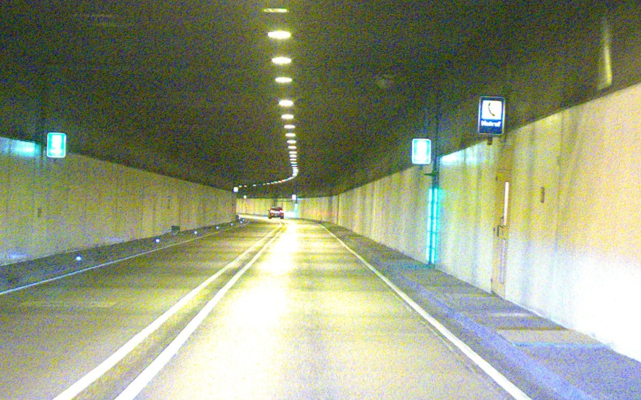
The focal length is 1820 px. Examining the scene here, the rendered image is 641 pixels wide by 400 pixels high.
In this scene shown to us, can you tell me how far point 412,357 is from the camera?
1850cm

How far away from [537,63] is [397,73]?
21.3m

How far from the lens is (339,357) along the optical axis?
18490 mm

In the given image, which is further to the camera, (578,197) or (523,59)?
(523,59)

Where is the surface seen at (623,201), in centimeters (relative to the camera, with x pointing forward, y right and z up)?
(1904, 318, -1)

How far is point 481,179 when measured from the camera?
3606 cm

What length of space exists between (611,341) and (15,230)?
21142 mm

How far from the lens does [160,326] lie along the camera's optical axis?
74.4 feet

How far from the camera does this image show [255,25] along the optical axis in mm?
33564

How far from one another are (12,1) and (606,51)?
13.2 meters

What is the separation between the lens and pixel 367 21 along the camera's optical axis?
33.1 m

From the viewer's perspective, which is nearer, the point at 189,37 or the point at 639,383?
the point at 639,383

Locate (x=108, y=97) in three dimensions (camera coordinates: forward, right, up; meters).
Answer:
(53.67, -6.27, 3.00)

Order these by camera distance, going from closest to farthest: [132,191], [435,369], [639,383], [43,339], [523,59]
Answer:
[639,383]
[435,369]
[43,339]
[523,59]
[132,191]

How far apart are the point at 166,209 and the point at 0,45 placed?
39.5 meters

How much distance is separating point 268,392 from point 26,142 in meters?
25.3

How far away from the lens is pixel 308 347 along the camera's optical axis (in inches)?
768

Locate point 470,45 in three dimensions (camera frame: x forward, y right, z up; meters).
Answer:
(38.28, 3.16, 3.22)

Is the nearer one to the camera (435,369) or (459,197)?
(435,369)

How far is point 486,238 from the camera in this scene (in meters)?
34.4

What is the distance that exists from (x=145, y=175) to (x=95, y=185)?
49.0 feet

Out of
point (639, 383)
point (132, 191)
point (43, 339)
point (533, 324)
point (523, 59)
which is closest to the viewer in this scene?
point (639, 383)

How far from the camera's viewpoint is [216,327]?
22812mm
